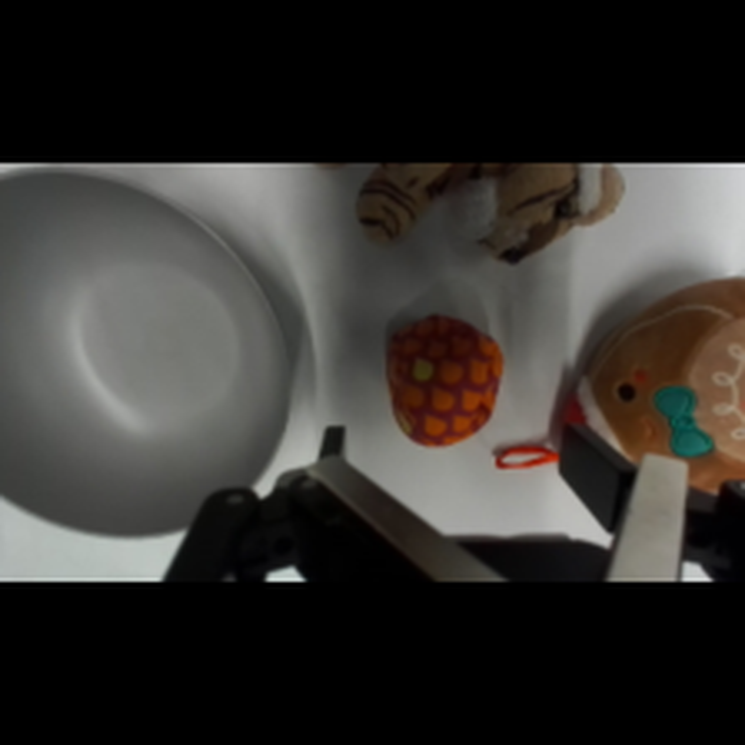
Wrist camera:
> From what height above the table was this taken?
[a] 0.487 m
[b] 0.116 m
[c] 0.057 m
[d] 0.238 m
[d]
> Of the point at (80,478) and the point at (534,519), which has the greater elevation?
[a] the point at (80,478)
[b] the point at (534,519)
[a]
